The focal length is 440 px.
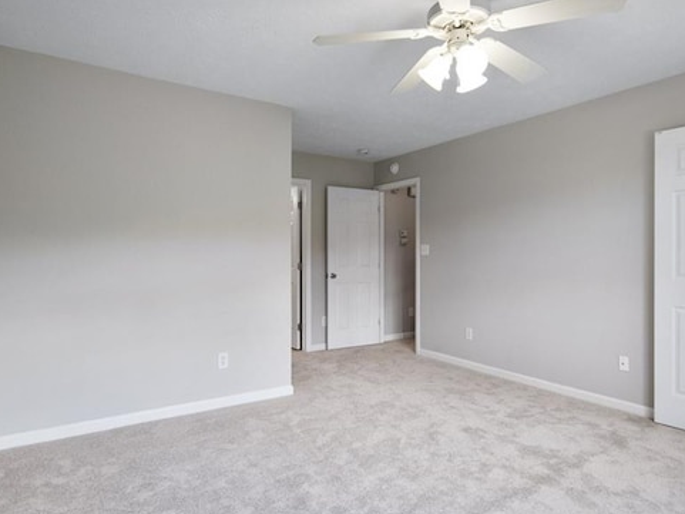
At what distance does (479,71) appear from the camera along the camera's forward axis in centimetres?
197

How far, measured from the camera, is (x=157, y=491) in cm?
223

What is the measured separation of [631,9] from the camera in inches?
85.7

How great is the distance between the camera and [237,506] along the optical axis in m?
2.10

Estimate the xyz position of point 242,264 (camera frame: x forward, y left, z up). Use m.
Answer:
(3.57, 0.79, -0.06)

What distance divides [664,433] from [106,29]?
4.18 metres

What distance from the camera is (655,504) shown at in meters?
2.03

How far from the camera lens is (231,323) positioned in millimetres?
3514

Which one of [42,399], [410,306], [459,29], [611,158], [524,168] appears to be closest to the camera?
[459,29]

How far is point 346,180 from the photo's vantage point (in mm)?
5695

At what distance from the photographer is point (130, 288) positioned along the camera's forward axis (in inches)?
123

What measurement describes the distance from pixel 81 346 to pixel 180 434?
864 mm

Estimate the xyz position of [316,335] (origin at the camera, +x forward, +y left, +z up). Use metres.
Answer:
(5.43, 0.31, -0.96)

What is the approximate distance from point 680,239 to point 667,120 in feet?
2.78

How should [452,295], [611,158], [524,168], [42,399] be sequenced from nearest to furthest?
[42,399]
[611,158]
[524,168]
[452,295]

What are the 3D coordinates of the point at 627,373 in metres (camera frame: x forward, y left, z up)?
(3.26, -2.14, -0.87)

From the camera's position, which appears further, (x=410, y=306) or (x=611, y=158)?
(x=410, y=306)

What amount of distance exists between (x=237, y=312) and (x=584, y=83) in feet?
10.2

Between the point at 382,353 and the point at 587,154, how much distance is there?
118 inches

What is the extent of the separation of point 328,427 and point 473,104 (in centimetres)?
275

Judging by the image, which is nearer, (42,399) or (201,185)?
(42,399)

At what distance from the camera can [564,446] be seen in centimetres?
266

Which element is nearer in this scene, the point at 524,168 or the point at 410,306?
the point at 524,168
